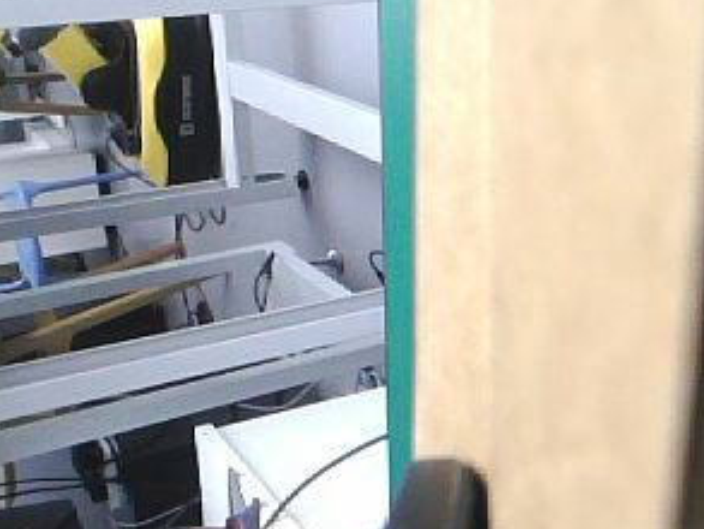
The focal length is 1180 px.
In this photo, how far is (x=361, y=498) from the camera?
1.498 m

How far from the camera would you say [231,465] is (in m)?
1.681

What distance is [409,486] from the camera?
0.109 meters

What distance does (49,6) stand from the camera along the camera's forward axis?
1.629m

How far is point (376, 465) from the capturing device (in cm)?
157.6

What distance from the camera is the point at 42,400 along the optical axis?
1.742 metres

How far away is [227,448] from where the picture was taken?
1.696m
